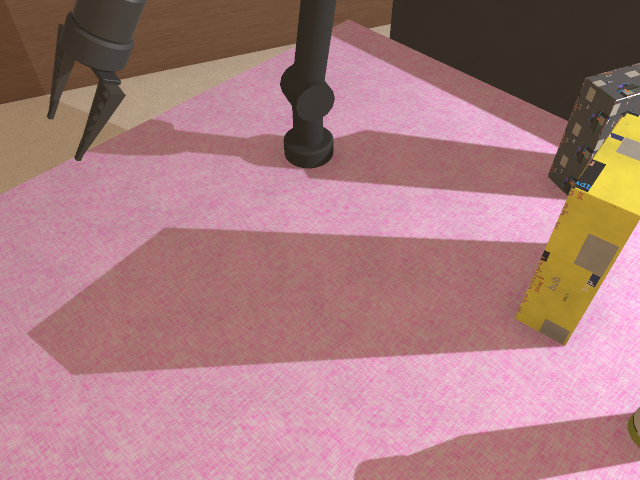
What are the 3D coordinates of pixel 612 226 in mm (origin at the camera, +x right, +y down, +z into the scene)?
(286, -13, 551)

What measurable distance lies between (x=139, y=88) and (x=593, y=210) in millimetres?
2456

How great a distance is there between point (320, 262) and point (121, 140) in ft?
1.451

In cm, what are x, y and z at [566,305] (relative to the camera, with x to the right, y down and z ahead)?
(28.5, 7.6, 65.2)

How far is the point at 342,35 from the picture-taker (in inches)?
47.69

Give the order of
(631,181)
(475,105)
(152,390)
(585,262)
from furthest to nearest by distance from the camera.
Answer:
(475,105)
(152,390)
(585,262)
(631,181)

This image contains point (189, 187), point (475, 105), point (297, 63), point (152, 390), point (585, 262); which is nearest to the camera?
point (585, 262)

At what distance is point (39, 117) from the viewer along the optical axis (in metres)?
2.491

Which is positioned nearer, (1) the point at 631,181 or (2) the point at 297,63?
(1) the point at 631,181

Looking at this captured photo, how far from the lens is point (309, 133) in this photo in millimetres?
887

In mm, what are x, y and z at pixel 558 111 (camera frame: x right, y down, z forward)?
(505, -272, 1193)

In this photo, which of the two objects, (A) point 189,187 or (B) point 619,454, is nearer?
(B) point 619,454

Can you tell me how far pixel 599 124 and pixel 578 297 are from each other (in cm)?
27.7

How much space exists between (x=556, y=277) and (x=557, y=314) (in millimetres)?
60

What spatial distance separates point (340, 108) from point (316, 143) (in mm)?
160

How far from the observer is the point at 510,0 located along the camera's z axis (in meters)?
1.138

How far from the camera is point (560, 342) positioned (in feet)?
2.284

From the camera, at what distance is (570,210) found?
570 mm

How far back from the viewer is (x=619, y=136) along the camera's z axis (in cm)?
60.5

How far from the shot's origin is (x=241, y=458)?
0.608 meters

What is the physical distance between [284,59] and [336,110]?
0.205 metres

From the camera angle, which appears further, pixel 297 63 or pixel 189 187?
pixel 189 187

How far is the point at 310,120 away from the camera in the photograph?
0.855 m
